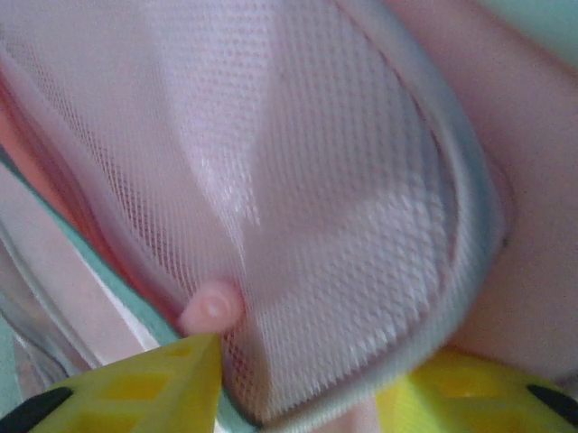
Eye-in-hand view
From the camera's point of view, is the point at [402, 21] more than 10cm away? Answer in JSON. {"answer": false}
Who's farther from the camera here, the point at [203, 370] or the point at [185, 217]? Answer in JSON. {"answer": "point at [185, 217]"}
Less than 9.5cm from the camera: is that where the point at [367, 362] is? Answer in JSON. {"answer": true}
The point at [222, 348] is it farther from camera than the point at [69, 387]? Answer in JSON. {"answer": true}
